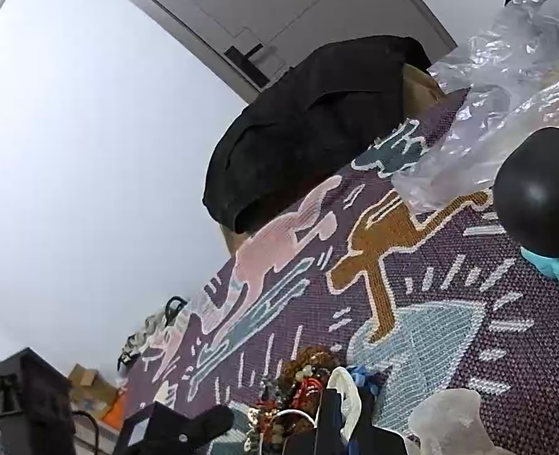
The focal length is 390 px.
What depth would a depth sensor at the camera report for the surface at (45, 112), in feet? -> 5.6 ft
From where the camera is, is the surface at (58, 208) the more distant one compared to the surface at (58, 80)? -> yes
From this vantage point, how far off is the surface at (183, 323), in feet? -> 2.2 ft
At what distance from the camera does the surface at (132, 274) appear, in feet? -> 6.9 ft
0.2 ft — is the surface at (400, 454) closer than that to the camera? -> no
